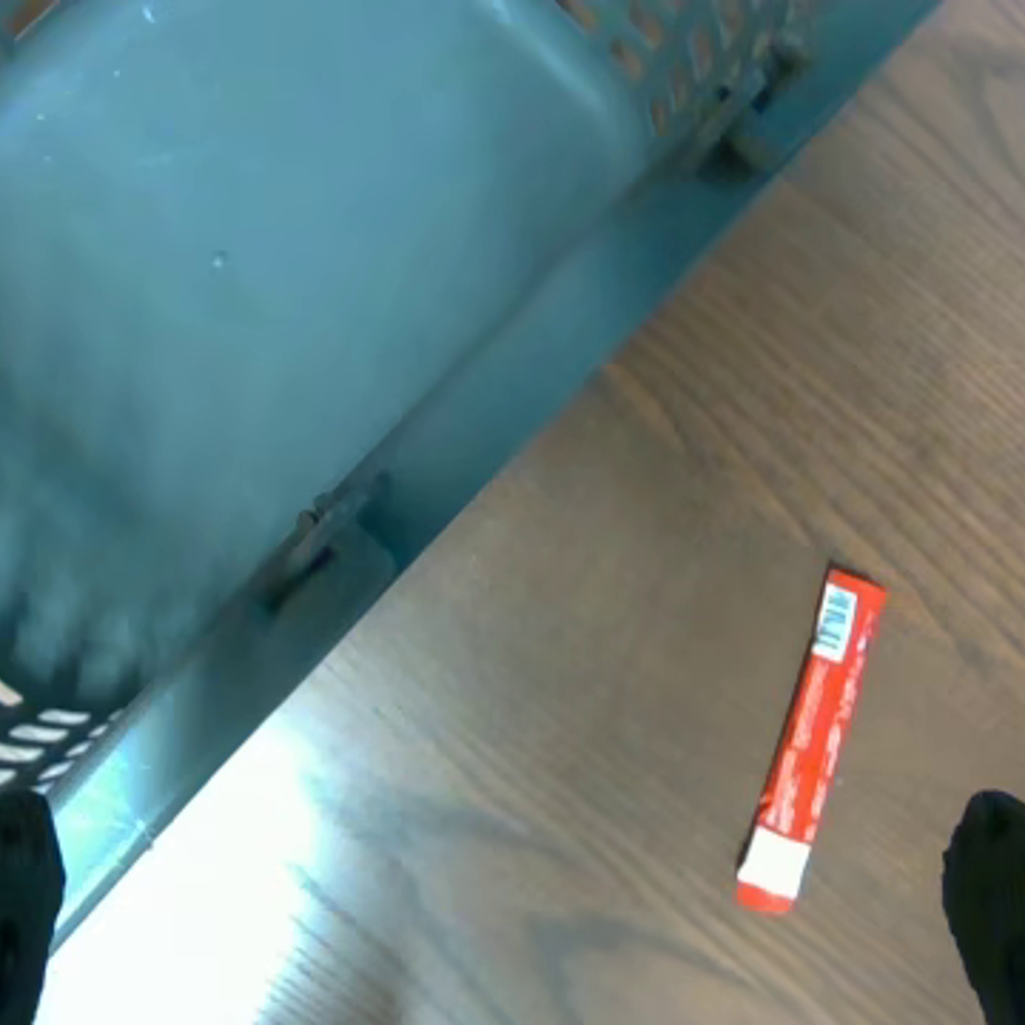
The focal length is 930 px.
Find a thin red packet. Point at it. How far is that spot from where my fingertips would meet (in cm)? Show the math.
Where the fingertips would meet: at (490, 841), depth ~ 9.5 cm
Thin red packet: at (792, 798), depth ~ 42.5 cm
Ahead = object depth - fingertip depth = 42.5 - 9.5 = 33.0 cm
Right of the fingertips ~ 13.6 cm
Down from the fingertips ~ 9.7 cm
Total distance = sqrt(ahead**2 + right**2 + down**2) = sqrt(33.0**2 + 13.6**2 + 9.7**2) = 37.0 cm
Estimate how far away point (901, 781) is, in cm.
43.3
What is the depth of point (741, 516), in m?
0.436
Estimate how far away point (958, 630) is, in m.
0.442
